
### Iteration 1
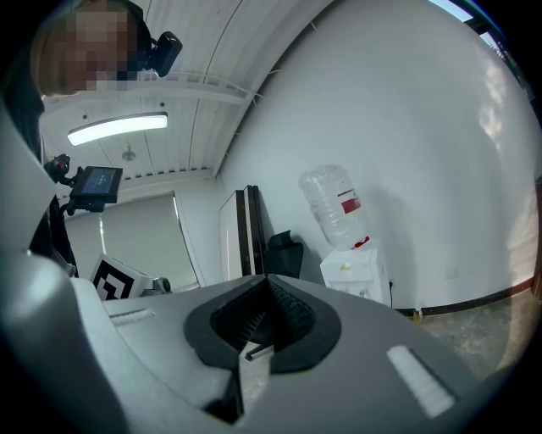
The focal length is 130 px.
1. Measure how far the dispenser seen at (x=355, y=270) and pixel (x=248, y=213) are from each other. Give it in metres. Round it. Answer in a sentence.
A string stretched from the dispenser seen at (x=355, y=270) to pixel (x=248, y=213) would measure 1.3 m.
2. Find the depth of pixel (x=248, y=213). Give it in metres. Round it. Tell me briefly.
The depth of pixel (x=248, y=213) is 1.5 m.

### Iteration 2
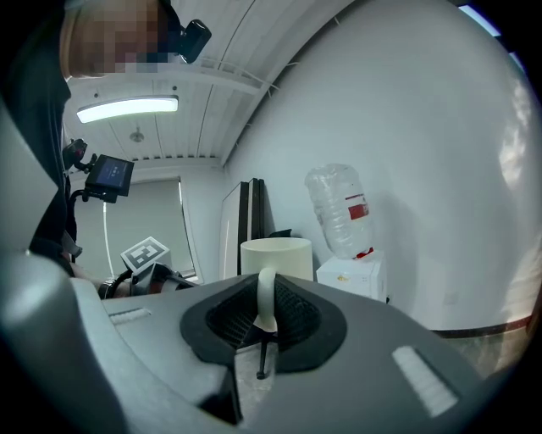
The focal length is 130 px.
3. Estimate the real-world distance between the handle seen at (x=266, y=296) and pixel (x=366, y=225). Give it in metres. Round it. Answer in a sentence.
The 3D distance between the handle seen at (x=266, y=296) and pixel (x=366, y=225) comes to 0.6 m.
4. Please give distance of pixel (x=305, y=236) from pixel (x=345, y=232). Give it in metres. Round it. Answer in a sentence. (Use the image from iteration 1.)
The actual distance between pixel (x=305, y=236) and pixel (x=345, y=232) is close to 0.7 m.
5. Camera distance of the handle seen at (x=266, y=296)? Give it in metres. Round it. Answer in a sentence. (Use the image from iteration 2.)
Relative to the camera, the handle seen at (x=266, y=296) sits at a depth of 0.1 m.

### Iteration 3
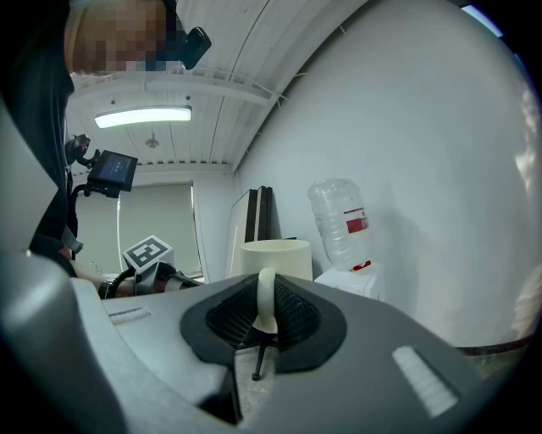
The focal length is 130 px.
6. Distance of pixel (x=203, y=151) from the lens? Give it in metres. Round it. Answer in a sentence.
Relative to the camera, pixel (x=203, y=151) sits at a depth of 2.2 m.
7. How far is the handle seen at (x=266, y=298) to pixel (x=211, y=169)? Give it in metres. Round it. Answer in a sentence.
Going straight from the handle seen at (x=266, y=298) to pixel (x=211, y=169) covers 3.0 m.
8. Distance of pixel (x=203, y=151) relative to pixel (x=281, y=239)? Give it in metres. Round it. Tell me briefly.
The distance of pixel (x=281, y=239) from pixel (x=203, y=151) is about 2.1 m.

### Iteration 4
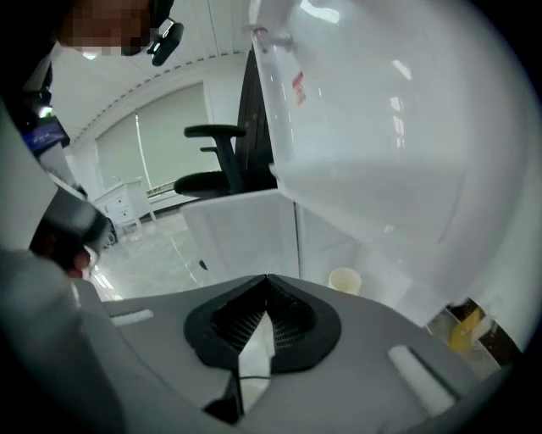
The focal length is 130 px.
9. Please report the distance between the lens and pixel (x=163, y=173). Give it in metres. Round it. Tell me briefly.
By my estimate, pixel (x=163, y=173) is 2.1 m from the camera.
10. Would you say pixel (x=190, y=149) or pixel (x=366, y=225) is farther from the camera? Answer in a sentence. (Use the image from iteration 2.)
Of pixel (x=190, y=149) and pixel (x=366, y=225), the more remote from the camera is pixel (x=190, y=149).
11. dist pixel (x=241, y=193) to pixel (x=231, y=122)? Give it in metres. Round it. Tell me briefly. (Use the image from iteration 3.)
From pixel (x=241, y=193) to pixel (x=231, y=122) it is 1.4 m.
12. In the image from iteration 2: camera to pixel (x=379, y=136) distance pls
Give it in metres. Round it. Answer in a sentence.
Relative to the camera, pixel (x=379, y=136) sits at a depth of 0.6 m.
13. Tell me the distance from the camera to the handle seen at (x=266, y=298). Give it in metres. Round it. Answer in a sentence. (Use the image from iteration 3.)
The handle seen at (x=266, y=298) lies at roughly 0.1 m from the camera.
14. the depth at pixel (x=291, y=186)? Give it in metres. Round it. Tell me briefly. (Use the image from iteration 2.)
The z-distance from the camera to pixel (x=291, y=186) is 1.3 m.
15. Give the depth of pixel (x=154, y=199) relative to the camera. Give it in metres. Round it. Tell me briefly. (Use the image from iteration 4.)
The depth of pixel (x=154, y=199) is 2.1 m.
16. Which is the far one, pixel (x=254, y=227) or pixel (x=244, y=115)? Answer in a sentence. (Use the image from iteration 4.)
Given pixel (x=254, y=227) and pixel (x=244, y=115), the farther one from the lens is pixel (x=244, y=115).
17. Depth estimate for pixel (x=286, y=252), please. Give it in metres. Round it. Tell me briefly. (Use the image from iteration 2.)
Measured from the camera, pixel (x=286, y=252) is 0.1 m away.
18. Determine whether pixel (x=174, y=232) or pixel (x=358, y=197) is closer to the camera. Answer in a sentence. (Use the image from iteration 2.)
Of pixel (x=174, y=232) and pixel (x=358, y=197), nearest the camera position is pixel (x=358, y=197).
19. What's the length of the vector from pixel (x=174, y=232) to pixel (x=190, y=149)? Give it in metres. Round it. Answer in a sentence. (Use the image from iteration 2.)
In the real scene, pixel (x=174, y=232) and pixel (x=190, y=149) are separated by 1.6 m, point to point.
